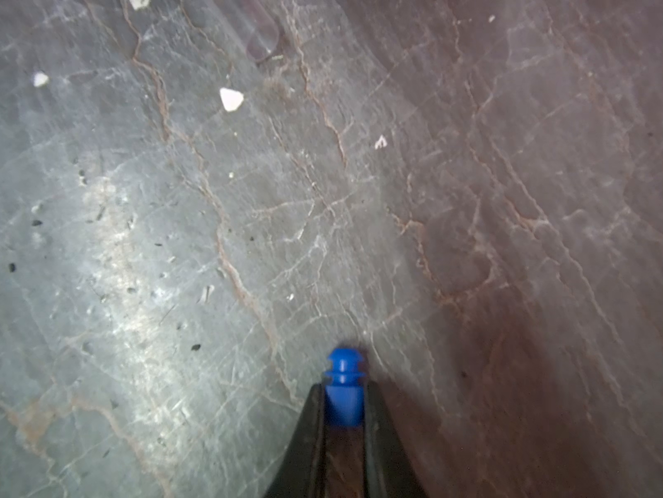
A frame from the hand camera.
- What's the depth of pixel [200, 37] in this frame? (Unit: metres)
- approx. 0.108 m
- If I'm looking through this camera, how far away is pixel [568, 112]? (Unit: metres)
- approx. 0.125 m
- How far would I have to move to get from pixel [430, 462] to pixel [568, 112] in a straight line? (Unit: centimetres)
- approx. 15.3 cm
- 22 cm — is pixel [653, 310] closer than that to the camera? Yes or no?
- yes
